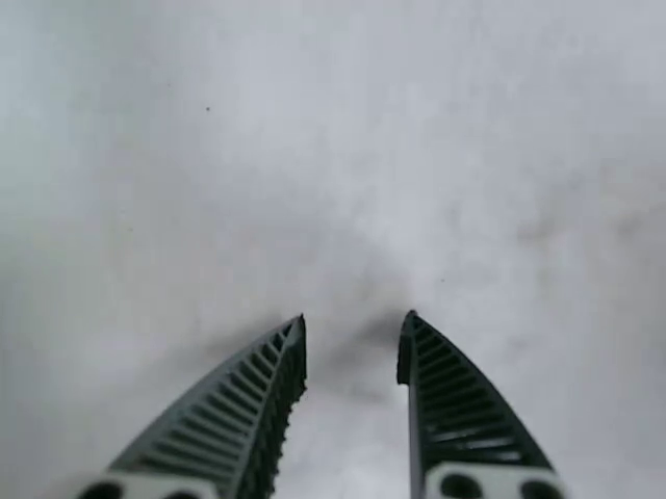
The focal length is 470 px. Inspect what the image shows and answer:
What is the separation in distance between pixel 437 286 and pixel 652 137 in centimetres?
6.7

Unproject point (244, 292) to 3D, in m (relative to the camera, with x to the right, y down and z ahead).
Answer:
(-0.025, 0.012, 0.133)

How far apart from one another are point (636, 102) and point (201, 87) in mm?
116

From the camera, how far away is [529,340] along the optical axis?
127 mm

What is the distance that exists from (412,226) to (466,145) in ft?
0.09

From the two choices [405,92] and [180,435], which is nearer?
[180,435]

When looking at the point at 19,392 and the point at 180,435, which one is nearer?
the point at 180,435

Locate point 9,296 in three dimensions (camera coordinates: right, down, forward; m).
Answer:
(-0.094, 0.014, 0.138)

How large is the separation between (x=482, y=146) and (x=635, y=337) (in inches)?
2.55

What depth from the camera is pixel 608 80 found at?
0.399ft

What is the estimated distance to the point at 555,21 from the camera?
0.12 metres

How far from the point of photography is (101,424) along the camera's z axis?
0.14 meters

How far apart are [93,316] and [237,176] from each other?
5.9cm

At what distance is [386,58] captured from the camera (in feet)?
0.41

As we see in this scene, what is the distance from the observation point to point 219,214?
132 millimetres

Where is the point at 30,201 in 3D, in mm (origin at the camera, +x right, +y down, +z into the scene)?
(-87, -14, 136)

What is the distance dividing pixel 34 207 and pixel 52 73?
3.9 cm

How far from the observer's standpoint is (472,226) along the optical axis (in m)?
0.13

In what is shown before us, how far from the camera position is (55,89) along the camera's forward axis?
0.440ft

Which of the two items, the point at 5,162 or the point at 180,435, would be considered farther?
the point at 5,162

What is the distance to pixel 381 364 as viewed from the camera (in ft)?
0.43
